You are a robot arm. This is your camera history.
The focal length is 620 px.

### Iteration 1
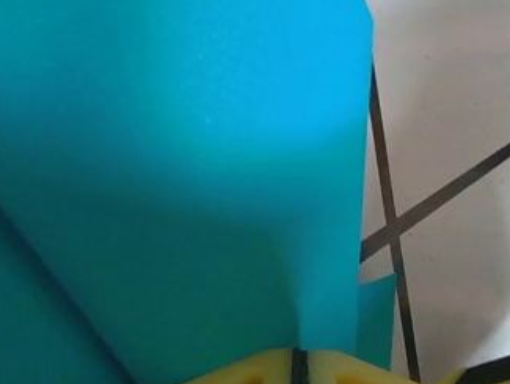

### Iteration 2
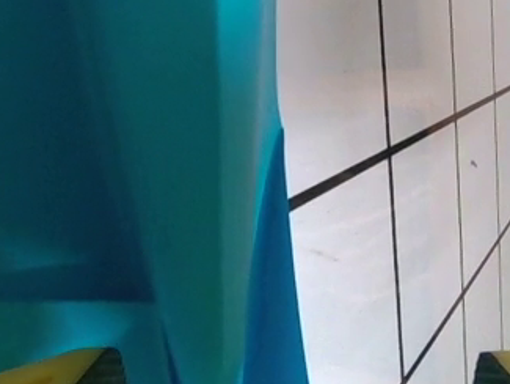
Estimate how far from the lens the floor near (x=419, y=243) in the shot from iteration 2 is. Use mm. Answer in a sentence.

The z-distance from the camera to the floor near (x=419, y=243) in the shot from iteration 2 is 279 mm.

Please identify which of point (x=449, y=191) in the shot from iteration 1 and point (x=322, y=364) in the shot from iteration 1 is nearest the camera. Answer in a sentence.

Measured from the camera, the closer of point (x=449, y=191) in the shot from iteration 1 and point (x=322, y=364) in the shot from iteration 1 is point (x=322, y=364) in the shot from iteration 1.

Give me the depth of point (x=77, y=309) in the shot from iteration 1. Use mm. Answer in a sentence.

From the lens, point (x=77, y=309) in the shot from iteration 1 is about 77 mm away.

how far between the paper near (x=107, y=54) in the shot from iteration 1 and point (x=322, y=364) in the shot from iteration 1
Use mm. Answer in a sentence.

A straight line from the paper near (x=107, y=54) in the shot from iteration 1 to point (x=322, y=364) in the shot from iteration 1 would be 48 mm long.

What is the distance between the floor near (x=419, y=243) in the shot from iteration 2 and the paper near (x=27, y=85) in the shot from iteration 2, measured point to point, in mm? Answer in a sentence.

Measured point to point, the floor near (x=419, y=243) in the shot from iteration 2 and the paper near (x=27, y=85) in the shot from iteration 2 are 214 mm apart.

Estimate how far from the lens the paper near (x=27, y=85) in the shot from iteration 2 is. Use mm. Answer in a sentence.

Along the camera's viewing axis, the paper near (x=27, y=85) in the shot from iteration 2 is 102 mm out.

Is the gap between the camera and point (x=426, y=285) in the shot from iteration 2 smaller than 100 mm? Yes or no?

no

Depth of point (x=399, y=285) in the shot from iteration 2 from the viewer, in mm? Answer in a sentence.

The depth at point (x=399, y=285) in the shot from iteration 2 is 259 mm.

